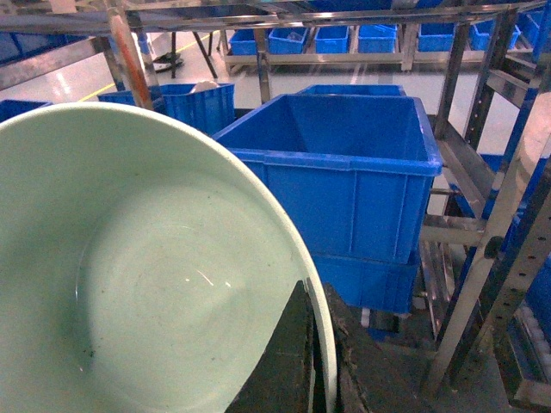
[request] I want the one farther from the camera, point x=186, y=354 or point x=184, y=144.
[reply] point x=186, y=354
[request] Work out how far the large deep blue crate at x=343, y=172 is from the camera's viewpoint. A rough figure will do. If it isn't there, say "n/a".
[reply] roughly 0.47 meters
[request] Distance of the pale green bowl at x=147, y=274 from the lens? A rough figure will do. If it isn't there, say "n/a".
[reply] roughly 0.12 meters
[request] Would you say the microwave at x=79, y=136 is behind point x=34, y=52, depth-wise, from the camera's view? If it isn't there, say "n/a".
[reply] n/a
